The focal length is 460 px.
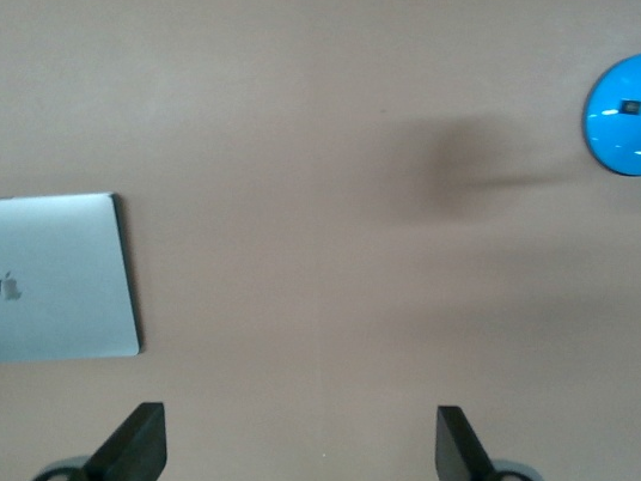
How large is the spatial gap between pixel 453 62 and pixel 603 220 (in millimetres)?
272

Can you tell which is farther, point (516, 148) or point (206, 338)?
point (206, 338)

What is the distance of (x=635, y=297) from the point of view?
584mm

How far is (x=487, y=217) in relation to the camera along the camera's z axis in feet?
1.867

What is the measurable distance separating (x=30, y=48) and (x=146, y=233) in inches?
9.74

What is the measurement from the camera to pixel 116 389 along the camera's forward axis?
625 millimetres

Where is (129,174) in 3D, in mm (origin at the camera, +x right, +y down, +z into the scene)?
(-231, -81, 569)

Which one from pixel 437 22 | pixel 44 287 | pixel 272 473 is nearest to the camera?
pixel 437 22

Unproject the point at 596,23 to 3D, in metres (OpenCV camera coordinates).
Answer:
(0.318, -0.251, 0.523)

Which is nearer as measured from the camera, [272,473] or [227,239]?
[227,239]

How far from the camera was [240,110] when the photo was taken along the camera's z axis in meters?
0.552

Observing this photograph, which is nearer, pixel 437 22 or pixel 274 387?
pixel 437 22

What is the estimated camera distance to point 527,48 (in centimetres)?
53.0

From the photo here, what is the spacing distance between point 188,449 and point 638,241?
2.156 feet

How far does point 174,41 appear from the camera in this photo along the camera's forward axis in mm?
539

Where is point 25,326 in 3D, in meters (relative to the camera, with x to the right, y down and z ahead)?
(-0.379, 0.110, 0.601)

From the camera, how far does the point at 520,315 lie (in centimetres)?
59.2

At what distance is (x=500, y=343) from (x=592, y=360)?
12.9 centimetres

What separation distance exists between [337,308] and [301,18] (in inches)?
13.75

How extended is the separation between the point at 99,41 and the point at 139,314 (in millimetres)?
331

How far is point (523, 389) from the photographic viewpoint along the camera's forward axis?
61.2cm

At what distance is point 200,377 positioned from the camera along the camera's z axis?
0.619 meters

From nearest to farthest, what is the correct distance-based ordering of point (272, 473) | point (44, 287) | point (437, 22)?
point (437, 22)
point (44, 287)
point (272, 473)
